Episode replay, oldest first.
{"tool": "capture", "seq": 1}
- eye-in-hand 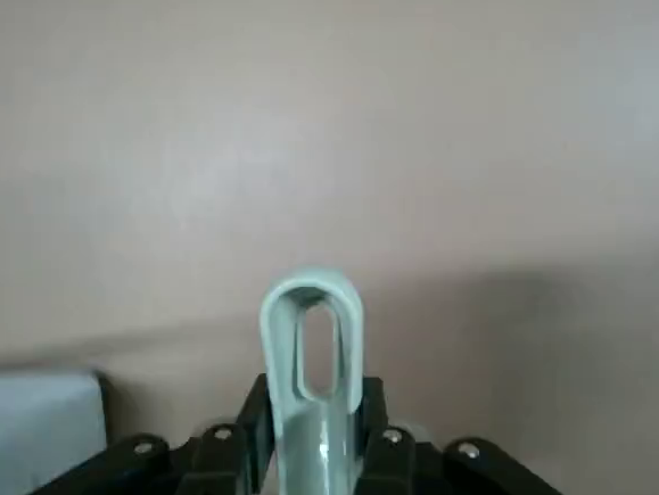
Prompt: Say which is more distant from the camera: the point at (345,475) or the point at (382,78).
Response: point at (382,78)

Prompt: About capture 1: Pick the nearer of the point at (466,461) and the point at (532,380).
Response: point at (466,461)

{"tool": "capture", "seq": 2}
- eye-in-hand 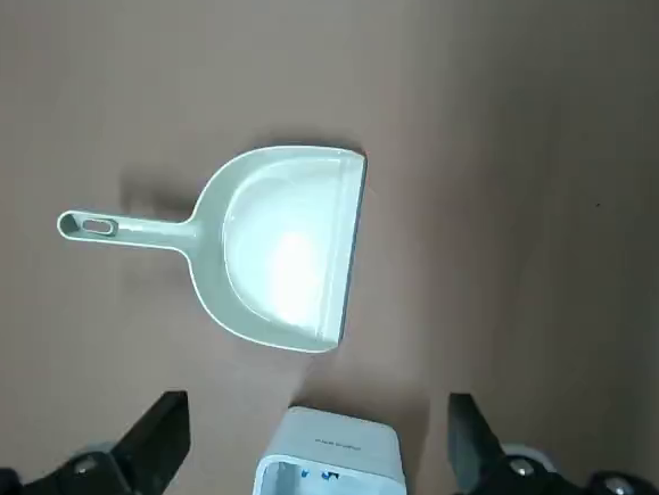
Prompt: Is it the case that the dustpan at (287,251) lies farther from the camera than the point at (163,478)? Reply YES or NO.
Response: YES

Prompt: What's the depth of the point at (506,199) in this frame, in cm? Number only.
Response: 49.3

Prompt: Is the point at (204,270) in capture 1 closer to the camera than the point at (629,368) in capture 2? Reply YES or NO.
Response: YES

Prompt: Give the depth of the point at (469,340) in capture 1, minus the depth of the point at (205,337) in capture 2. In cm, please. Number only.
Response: -22.5

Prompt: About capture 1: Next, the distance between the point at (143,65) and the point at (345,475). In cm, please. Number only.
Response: 32.0

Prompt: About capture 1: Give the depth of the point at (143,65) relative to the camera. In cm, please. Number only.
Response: 33.7

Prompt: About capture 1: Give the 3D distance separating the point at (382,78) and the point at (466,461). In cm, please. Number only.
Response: 27.8

